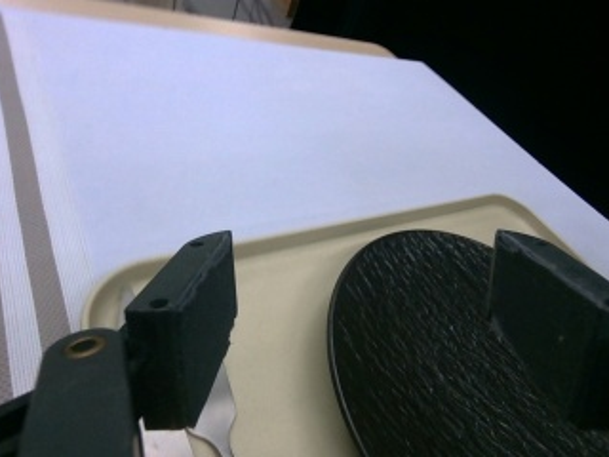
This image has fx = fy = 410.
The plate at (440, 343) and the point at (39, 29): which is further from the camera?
It's the point at (39, 29).
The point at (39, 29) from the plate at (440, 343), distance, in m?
Roughly 0.385 m.
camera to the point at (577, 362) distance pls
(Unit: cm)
6.9 cm, roughly.
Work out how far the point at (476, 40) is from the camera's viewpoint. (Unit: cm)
About 104.4 cm from the camera.
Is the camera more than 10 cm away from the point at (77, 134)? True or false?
true
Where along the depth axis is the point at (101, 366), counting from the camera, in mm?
Its depth is about 62 mm.
